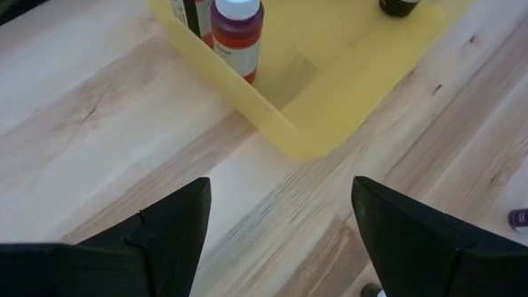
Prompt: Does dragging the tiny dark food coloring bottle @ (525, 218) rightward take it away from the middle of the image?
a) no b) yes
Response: b

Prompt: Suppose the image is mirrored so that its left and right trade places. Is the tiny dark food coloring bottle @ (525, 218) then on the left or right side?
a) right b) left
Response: b

